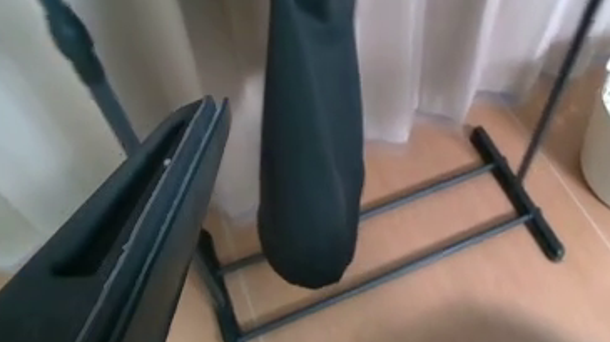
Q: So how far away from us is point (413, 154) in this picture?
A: Estimated at 1.44 metres.
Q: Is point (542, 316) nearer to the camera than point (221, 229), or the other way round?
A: It looks like point (542, 316) is nearer.
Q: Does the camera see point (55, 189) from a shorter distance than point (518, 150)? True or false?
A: True
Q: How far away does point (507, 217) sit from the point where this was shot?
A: The depth is 1.31 metres.
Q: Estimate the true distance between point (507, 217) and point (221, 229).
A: I'd say 0.69 metres.
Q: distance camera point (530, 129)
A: Depth: 1.44 metres.
